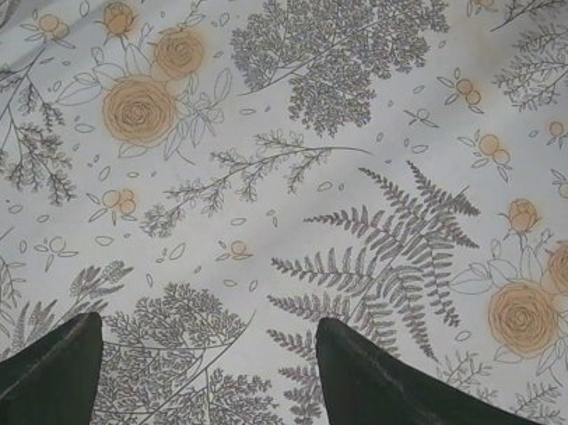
more distant: the spot at 133,365 or the spot at 498,81 ... spot at 498,81
more distant: the spot at 497,343 or the spot at 130,387 ... spot at 497,343
the spot at 449,20 depth (from camera) (inches) ... 13.6
